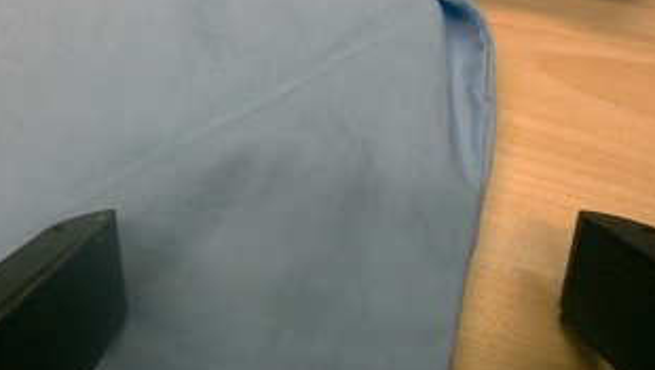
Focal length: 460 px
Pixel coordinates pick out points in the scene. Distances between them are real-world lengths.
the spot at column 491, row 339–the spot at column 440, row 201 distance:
31 millimetres
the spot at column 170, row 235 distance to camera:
86 millimetres
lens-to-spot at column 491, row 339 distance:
95 millimetres
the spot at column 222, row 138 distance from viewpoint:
108 millimetres
